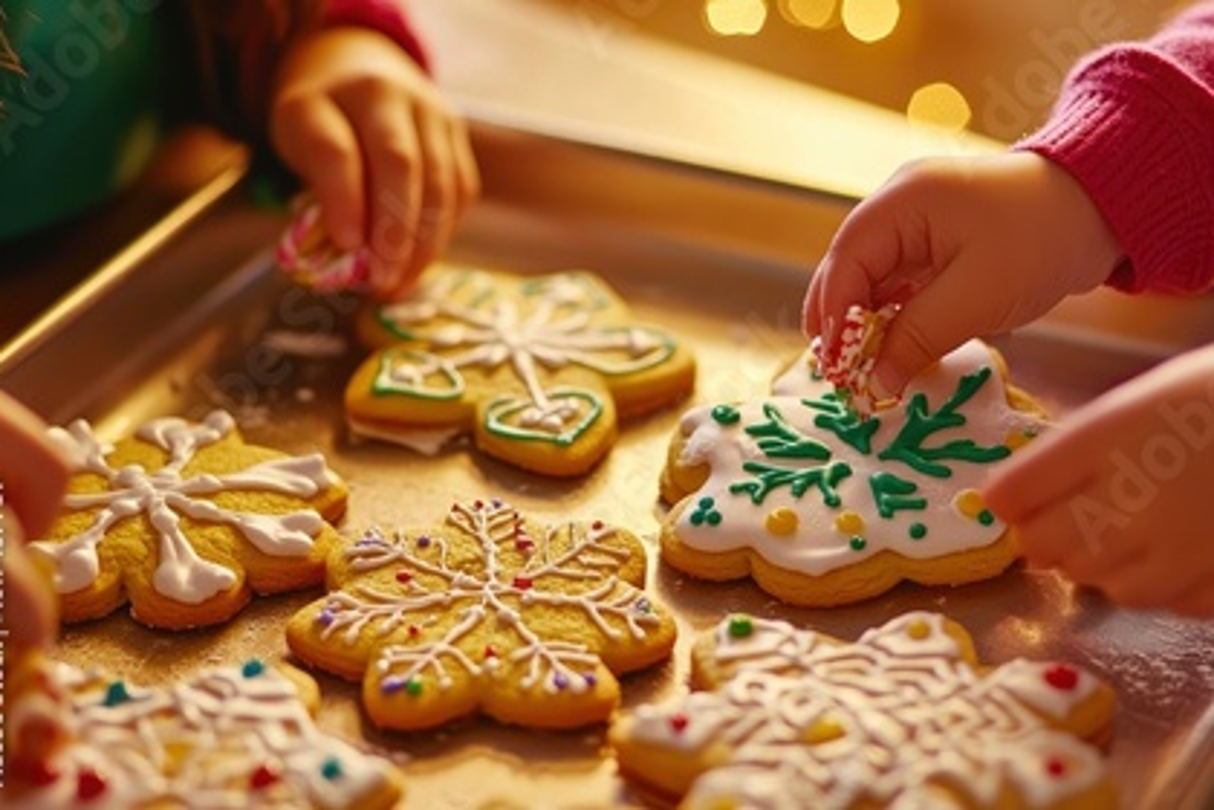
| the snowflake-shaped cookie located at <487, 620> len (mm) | 88 |
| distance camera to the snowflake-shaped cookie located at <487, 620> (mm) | 673 |
